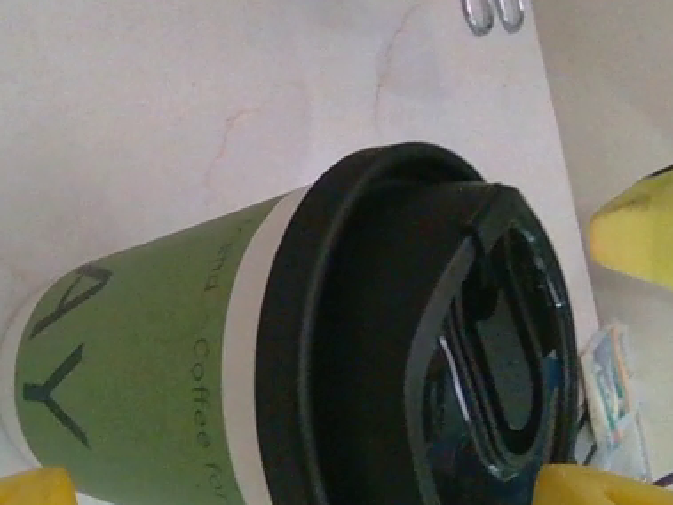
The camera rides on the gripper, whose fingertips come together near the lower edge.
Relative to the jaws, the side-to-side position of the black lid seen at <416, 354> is 17 mm to the right.
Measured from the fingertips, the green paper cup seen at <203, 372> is 35 mm away.
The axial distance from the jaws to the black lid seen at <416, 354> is 17 mm.
